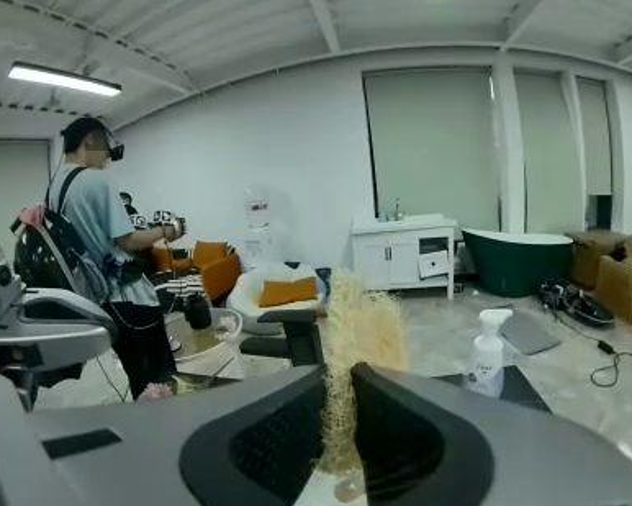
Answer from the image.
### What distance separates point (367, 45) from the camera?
about 205.7cm

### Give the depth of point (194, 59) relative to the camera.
about 224.4cm

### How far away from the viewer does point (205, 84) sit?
about 261.6cm

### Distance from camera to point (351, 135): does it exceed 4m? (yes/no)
no

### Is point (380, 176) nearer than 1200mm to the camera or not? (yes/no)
no

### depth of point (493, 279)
about 205.3cm

